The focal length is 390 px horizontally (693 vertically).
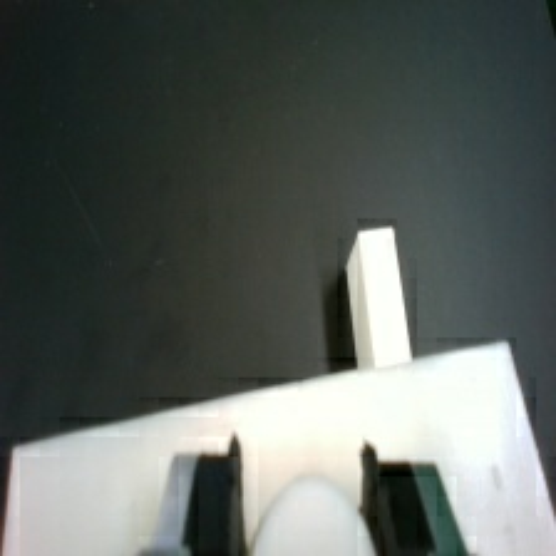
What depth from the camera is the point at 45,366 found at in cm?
22.1

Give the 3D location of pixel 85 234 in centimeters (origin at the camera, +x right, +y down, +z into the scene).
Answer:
(-11.9, -1.3, 23.9)

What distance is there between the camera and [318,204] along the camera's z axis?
258mm

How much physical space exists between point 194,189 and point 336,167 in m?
0.09

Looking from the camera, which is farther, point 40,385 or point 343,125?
point 343,125

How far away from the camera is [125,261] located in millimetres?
238

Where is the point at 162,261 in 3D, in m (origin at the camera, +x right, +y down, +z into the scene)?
(-0.073, -0.004, 0.240)

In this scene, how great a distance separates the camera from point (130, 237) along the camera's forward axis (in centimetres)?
24.2

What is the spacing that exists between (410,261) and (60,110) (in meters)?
0.23

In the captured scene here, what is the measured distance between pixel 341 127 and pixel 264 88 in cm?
5.6

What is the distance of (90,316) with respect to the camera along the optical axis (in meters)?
0.23

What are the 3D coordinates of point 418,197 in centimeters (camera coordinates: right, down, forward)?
(9.2, -2.9, 26.5)

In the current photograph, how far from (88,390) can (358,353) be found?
6.09 inches

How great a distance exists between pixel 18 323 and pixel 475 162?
29.7 centimetres

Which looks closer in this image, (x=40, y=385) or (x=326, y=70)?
(x=40, y=385)

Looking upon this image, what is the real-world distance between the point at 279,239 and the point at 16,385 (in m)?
0.16

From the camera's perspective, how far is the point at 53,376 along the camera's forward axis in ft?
0.72

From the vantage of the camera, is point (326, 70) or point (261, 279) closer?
point (261, 279)

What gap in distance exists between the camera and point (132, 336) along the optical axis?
0.23 metres

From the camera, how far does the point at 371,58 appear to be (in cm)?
28.7

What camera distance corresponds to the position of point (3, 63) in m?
0.26
